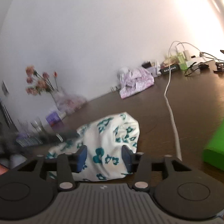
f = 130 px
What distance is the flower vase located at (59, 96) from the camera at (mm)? 1101 millimetres
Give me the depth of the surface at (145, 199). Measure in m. 0.043 metres
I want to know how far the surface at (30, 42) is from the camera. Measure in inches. 40.9 inches
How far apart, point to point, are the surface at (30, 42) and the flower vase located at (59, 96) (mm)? 736 millimetres
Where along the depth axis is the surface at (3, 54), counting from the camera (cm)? 137.1 centimetres
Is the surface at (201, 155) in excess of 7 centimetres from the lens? Yes
